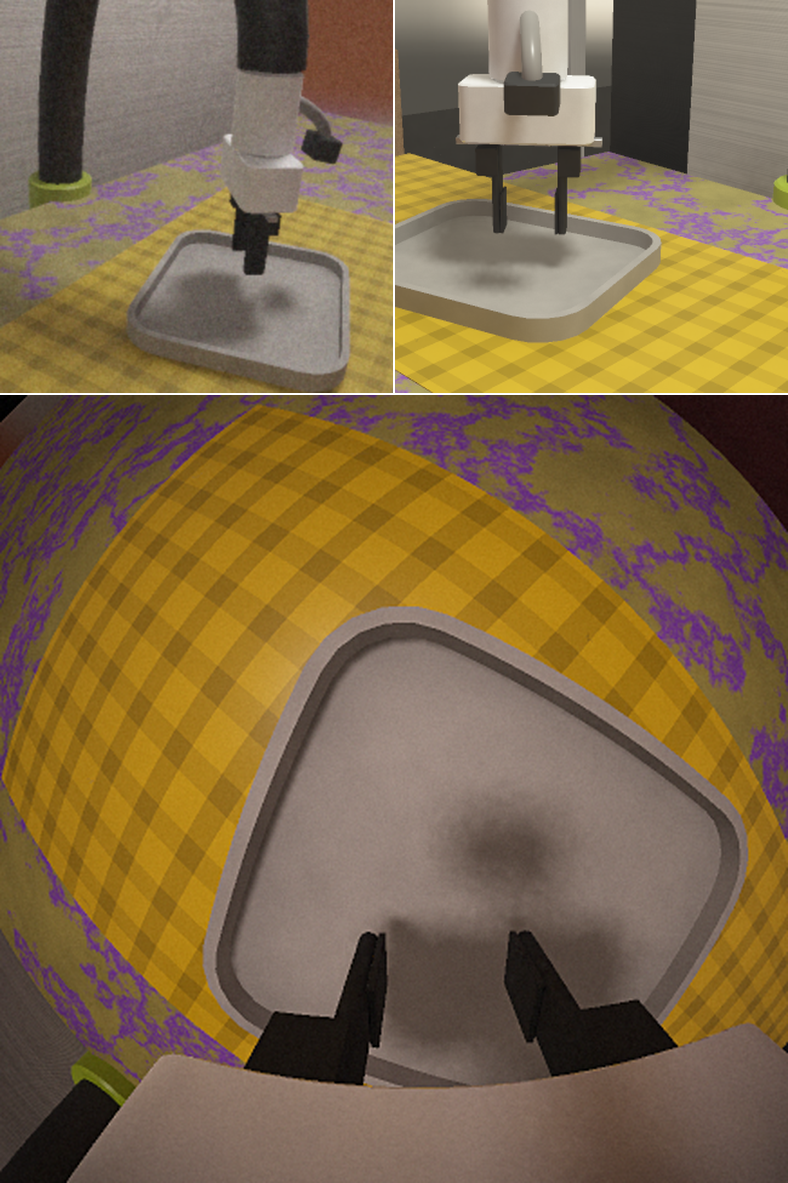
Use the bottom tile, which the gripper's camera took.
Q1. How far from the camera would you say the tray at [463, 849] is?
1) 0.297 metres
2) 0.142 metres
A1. 2

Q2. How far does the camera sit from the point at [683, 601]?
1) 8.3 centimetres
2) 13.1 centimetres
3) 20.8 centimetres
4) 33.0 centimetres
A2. 2

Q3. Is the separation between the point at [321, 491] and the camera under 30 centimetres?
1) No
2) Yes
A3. 2

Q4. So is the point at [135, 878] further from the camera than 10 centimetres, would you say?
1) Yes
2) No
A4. 1

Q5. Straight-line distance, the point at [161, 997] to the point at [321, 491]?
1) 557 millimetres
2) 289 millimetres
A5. 2

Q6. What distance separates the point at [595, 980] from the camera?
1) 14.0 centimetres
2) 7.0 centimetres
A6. 1

